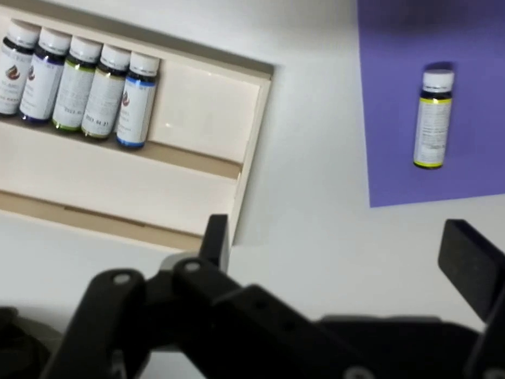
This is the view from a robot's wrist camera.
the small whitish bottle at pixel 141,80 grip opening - 2.4 cm
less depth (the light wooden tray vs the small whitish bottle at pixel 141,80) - the small whitish bottle
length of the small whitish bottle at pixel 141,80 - 7.7 cm
